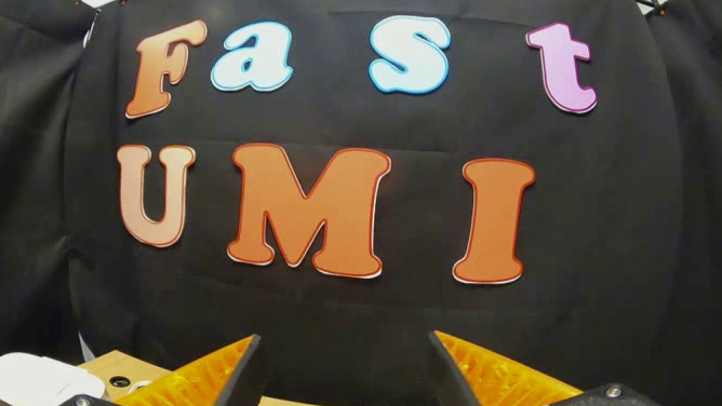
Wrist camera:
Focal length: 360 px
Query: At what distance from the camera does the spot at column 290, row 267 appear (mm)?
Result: ~761 mm.
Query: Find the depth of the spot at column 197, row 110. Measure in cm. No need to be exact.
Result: ~79 cm.
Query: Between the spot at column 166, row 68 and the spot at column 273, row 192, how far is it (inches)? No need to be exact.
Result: ~21 in.
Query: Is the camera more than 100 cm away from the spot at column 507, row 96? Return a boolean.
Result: False
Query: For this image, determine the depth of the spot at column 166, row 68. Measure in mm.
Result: ~812 mm.
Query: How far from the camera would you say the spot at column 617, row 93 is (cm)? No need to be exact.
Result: ~69 cm.
